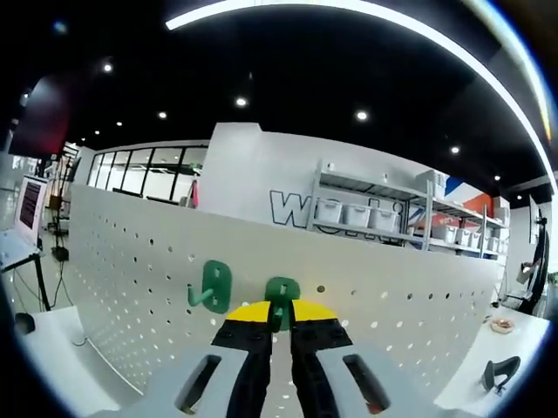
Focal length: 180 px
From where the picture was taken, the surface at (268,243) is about 0.129 meters away.
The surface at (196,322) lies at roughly 0.130 meters from the camera.
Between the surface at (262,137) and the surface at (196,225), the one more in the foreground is the surface at (196,225).
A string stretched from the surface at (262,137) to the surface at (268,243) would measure 2.807 meters.
